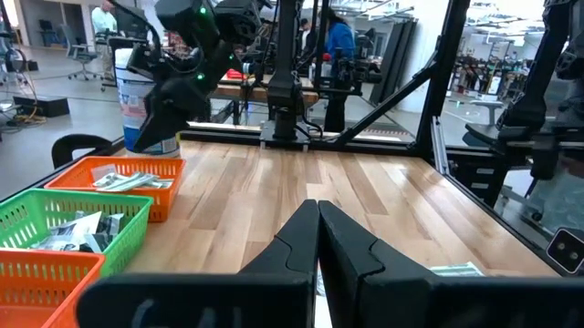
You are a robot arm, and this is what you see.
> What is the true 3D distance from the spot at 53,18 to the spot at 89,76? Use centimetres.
89.3 centimetres
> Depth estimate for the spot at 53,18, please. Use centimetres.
432.0 centimetres
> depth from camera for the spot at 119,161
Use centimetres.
46.5 centimetres
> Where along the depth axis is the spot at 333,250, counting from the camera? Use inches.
3.1 inches
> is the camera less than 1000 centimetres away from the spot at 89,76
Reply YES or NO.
YES
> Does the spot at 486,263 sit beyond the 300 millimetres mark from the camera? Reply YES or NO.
YES
